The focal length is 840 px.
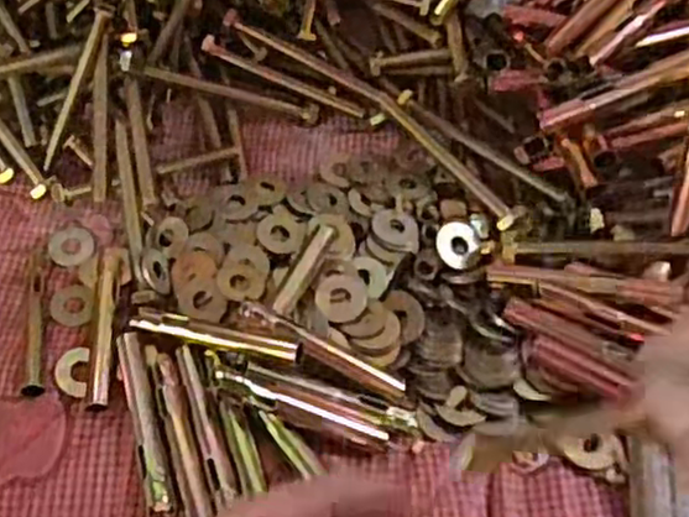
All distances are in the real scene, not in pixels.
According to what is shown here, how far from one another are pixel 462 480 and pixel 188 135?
194mm

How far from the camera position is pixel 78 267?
0.339 m

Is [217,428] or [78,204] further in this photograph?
[78,204]

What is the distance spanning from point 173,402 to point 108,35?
169 millimetres

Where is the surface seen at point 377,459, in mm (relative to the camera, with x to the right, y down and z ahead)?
(11, 71, 310)

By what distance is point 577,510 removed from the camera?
31.2cm

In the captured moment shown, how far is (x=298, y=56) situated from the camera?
1.297 ft

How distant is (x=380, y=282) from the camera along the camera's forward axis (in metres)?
0.344

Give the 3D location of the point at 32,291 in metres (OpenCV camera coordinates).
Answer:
(-0.123, 0.014, 0.319)

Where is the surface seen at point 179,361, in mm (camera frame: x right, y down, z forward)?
(-61, 39, 310)

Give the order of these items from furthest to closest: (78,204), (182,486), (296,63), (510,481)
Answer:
(296,63), (78,204), (510,481), (182,486)

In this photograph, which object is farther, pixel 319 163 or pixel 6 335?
pixel 319 163

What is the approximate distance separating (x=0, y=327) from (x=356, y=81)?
0.644ft

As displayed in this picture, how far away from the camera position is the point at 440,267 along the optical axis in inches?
13.86

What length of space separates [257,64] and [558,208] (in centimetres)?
15.0

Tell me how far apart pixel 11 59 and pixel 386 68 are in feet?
0.565

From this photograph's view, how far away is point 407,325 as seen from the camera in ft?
1.092

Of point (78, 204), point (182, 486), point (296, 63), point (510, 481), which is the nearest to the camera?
point (182, 486)

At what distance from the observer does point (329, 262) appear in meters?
0.344

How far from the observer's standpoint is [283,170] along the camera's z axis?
1.239 ft

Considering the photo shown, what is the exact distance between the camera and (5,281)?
1.078ft

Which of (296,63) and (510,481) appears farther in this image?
(296,63)

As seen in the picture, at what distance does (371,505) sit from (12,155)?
0.213 m
